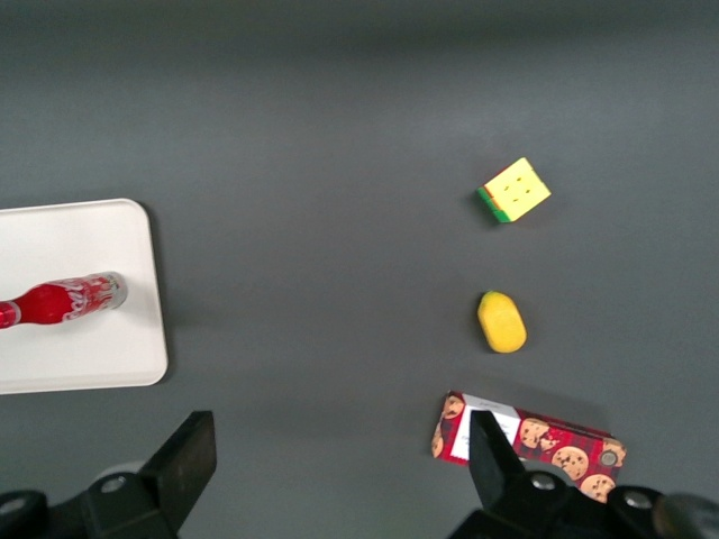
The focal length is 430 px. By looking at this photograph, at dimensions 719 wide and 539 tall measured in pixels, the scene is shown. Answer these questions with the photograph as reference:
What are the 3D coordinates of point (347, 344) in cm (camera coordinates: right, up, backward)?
(-2.4, -10.4, -60.7)

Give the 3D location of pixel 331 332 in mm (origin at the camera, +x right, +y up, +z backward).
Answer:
(-46, -88, -607)

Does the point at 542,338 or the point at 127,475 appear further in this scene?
the point at 542,338

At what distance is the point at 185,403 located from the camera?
0.629 meters

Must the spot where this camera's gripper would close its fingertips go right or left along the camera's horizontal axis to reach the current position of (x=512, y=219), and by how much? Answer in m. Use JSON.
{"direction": "right", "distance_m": 0.190}

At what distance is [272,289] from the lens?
1.982 ft

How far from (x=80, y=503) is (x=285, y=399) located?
1.794 ft

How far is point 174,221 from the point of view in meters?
0.601

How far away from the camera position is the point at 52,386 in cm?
63.3

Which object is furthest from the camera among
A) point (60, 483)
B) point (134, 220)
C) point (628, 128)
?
point (60, 483)

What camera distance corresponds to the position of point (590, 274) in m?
0.582

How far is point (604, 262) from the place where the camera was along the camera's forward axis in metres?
0.579

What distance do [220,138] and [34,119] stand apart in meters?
0.265

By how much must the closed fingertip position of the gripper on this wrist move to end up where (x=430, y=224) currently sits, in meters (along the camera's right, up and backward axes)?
(0.099, 0.115, -0.429)

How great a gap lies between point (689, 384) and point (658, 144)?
33.1cm

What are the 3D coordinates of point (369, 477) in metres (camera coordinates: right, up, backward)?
(0.006, -0.303, -0.628)

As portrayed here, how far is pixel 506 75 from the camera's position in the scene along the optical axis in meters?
0.560

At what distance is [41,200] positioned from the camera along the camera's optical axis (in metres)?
0.606

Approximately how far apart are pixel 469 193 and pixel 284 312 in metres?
0.300

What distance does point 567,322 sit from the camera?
590 millimetres

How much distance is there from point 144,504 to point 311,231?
508mm

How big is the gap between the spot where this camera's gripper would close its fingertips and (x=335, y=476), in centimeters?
53.7

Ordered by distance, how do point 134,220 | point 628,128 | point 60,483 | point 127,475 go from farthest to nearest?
1. point 60,483
2. point 134,220
3. point 628,128
4. point 127,475

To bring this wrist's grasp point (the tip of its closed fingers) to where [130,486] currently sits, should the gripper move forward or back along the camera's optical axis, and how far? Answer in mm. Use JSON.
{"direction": "back", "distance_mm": 55}

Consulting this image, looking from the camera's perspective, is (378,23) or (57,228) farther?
(57,228)

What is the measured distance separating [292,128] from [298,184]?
0.075 m

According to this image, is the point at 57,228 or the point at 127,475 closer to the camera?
the point at 127,475
